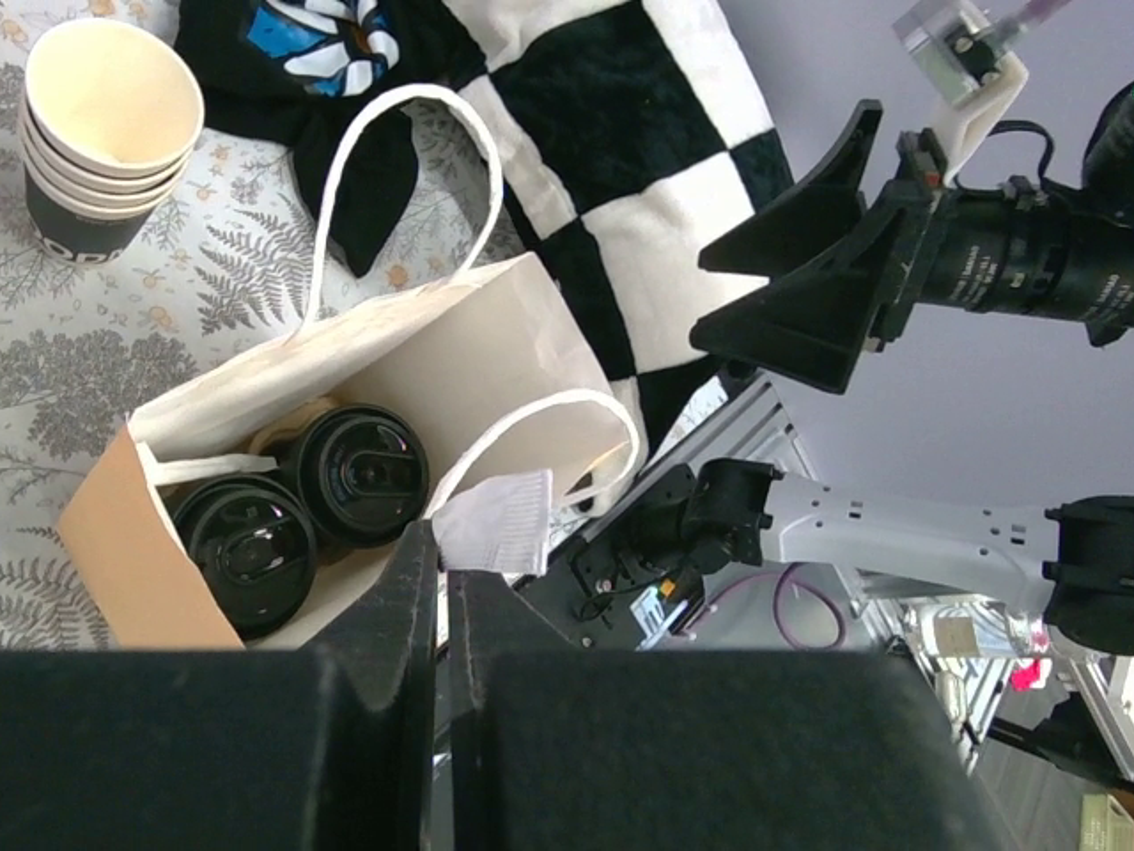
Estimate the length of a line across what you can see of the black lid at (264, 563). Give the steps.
True span ≈ 8.1 cm
Edge pixels: (214, 480), (294, 612)
Span in pixels = √((294 − 214)² + (612 − 480)²) = 154 px
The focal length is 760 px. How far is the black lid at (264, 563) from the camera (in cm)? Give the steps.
Distance = focal length × true span / span in pixels = 760 × 8.1 / 154 = 40.0 cm
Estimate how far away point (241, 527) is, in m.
0.395
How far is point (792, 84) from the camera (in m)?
0.768
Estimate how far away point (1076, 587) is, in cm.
50.3
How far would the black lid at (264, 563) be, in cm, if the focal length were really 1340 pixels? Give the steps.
Distance = focal length × true span / span in pixels = 1340 × 8.1 / 154 = 70.5 cm
